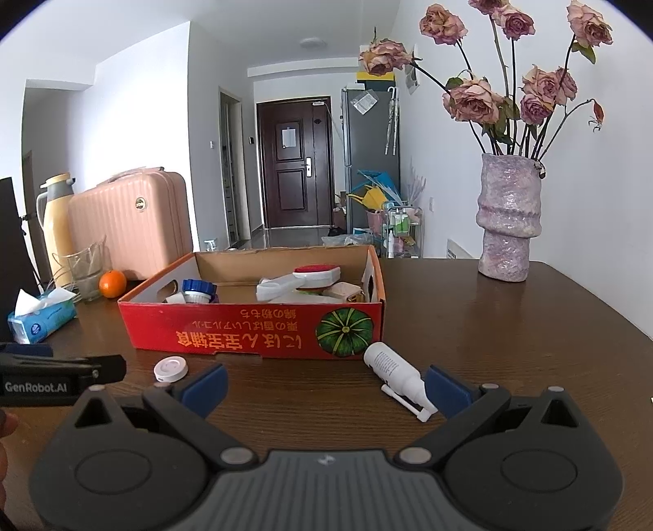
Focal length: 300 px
Input: What depth does the camera see the point at (507, 118) at?
Options: 16.0 inches | 25.6 inches | 10.0 inches
Output: 16.0 inches
Input: Compared with the point at (237, 402), is the point at (556, 315) closer to the camera?
Options: No | Yes
Output: No
Input: Depth of the spray bottle @ (393, 370) from the viewer?
Options: 10.7 inches | 7.2 inches | 16.0 inches | 4.8 inches
Output: 10.7 inches
Input: what's the real distance the point at (237, 402) to the spray bottle @ (393, 370)
Options: 6.0 inches | 2.8 inches | 12.8 inches
Output: 6.0 inches
